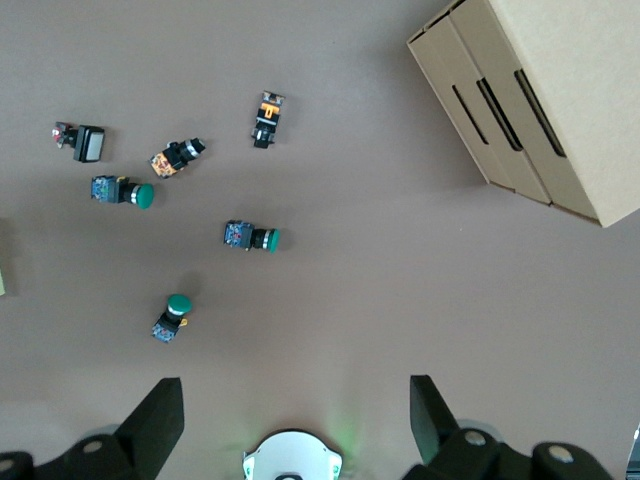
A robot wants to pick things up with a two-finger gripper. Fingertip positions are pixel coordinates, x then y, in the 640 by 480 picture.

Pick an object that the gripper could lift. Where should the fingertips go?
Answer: [[167, 137], [192, 171]]

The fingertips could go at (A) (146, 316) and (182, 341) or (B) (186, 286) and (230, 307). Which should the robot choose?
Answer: A

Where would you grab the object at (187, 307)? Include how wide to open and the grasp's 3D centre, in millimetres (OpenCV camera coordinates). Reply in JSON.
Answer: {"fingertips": [[156, 303], [192, 330]], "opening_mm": 74, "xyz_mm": [-244, 125, 639]}

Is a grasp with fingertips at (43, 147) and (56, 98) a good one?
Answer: No

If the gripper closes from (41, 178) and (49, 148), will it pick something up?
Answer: No

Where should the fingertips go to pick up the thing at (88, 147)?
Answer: [[75, 162], [89, 114]]

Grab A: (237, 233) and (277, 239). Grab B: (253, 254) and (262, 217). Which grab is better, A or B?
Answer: B

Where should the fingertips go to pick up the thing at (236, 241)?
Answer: [[249, 251], [255, 216]]

